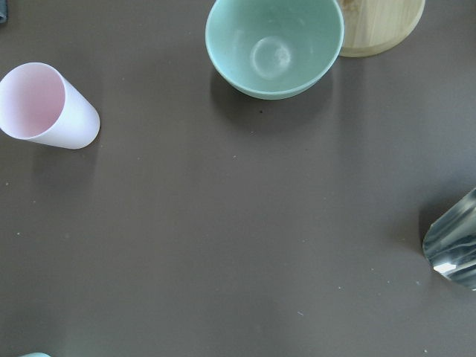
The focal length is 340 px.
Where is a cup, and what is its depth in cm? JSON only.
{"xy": [43, 111], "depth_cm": 38.4}
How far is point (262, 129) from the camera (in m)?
0.378
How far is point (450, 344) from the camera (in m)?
0.324
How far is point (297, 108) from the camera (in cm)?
37.7
